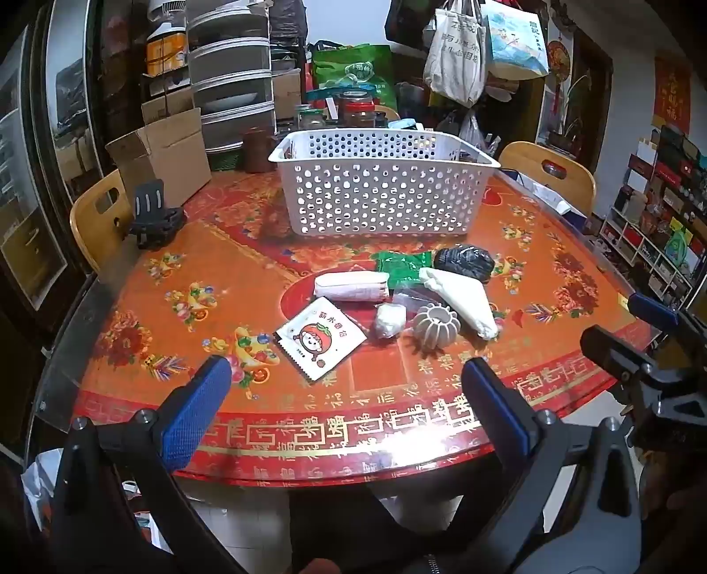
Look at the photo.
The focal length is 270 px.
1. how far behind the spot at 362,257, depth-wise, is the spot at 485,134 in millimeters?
Approximately 564 mm.
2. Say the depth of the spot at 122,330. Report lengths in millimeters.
Approximately 252 mm.
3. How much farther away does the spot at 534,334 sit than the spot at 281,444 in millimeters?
Approximately 69 mm.
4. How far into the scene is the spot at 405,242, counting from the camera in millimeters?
Approximately 378 mm.
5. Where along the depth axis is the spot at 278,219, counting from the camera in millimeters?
Approximately 436 mm.
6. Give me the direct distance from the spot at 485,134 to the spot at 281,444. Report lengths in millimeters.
Approximately 1220 mm.
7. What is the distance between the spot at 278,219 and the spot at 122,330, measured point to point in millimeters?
Approximately 298 mm.
